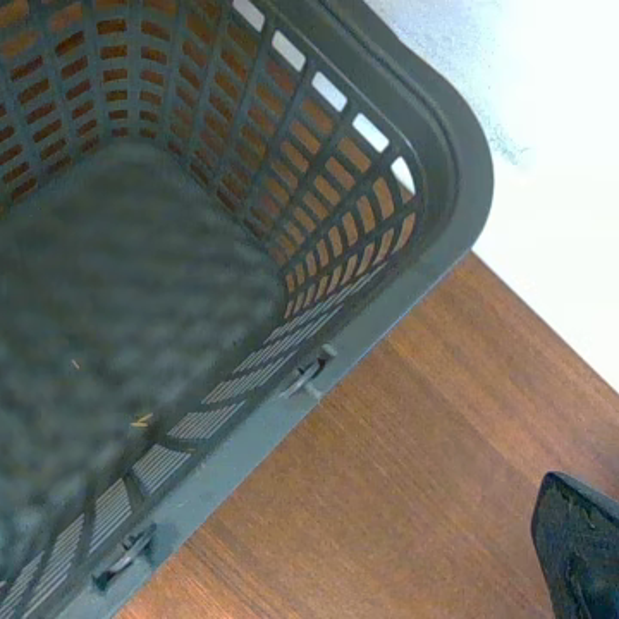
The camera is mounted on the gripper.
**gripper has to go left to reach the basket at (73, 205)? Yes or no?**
Yes

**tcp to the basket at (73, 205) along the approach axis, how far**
0.410 m

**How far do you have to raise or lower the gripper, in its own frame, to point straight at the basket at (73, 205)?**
0.061 m down

